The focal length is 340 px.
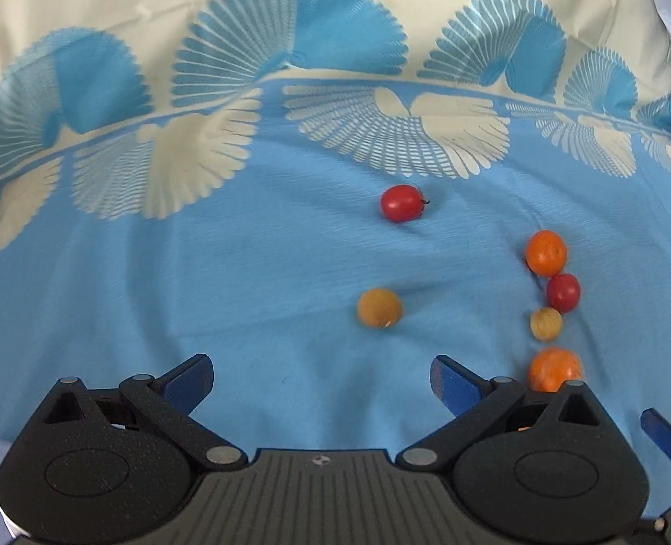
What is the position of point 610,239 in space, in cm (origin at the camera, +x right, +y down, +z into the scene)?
(28.4, -3.5, 25.7)

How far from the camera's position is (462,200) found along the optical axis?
27.4cm

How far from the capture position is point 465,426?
0.218ft

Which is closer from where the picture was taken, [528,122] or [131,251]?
[131,251]

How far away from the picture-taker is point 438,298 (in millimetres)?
226

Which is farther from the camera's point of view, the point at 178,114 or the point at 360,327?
the point at 178,114

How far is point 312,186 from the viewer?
279 mm

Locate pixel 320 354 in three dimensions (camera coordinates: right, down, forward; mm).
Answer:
(-10, 51, 205)

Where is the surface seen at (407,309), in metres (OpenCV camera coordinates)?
(0.048, 0.025, 0.221)

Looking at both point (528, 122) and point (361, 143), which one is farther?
point (528, 122)

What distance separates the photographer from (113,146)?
0.310 m

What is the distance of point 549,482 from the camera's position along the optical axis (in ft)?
0.137

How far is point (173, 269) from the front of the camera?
236 mm

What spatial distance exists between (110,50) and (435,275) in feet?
1.356

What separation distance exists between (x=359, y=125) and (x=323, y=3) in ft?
0.509

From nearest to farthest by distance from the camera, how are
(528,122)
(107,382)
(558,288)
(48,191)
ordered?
(107,382) < (558,288) < (48,191) < (528,122)

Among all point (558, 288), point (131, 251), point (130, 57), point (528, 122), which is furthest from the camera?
point (528, 122)

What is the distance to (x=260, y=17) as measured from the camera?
0.277 metres

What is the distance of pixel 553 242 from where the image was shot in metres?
0.226

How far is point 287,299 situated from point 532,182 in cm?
26.8

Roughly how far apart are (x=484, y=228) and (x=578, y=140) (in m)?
0.277

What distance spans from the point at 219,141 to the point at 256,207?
3.81 inches

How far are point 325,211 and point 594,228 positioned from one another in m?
0.274
